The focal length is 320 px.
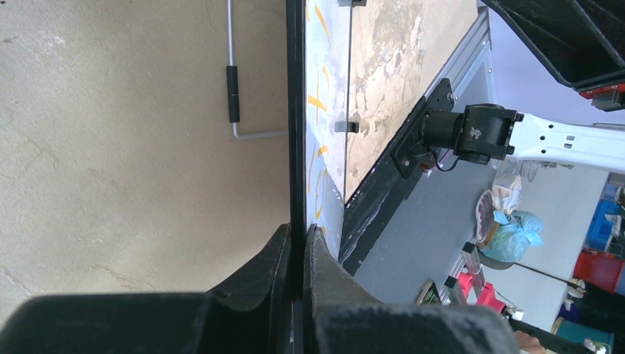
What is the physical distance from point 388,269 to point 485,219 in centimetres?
45.5

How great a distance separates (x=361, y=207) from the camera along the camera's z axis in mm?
496

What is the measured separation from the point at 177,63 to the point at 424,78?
16.38 inches

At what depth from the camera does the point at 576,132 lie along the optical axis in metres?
0.408

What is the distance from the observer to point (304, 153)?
0.365 ft

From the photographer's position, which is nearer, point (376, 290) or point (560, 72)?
point (560, 72)

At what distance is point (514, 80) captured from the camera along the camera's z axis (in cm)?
72.2

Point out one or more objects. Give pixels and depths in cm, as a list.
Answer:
- black sleeve [234,92]: 30.6 cm

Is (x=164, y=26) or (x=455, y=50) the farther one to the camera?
(x=455, y=50)

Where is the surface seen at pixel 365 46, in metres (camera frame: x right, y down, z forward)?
(0.065, -0.179, 0.423)

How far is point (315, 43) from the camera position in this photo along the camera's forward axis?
4.53 inches

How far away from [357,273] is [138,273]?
0.343 meters

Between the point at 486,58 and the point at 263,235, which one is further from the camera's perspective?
the point at 486,58

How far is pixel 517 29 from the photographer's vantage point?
14.1 cm

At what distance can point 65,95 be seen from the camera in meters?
0.220

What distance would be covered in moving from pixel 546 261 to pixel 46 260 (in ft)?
9.084

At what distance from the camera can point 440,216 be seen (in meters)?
0.714

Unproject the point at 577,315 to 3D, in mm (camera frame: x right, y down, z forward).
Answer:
(1789, 932, 2155)
